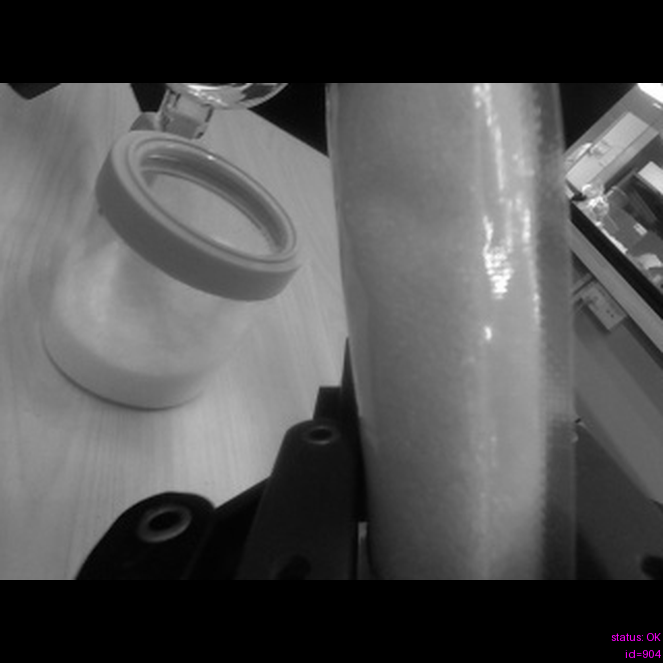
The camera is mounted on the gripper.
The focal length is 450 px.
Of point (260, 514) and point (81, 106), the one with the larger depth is point (81, 106).
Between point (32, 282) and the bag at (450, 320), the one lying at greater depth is point (32, 282).
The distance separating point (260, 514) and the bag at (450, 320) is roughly 4 centimeters.
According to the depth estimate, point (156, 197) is 15 centimeters from the camera.
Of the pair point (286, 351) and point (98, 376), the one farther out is point (286, 351).
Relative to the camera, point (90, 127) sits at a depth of 34 centimeters.
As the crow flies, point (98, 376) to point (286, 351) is 12 centimeters.
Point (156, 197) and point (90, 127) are 24 centimeters apart.
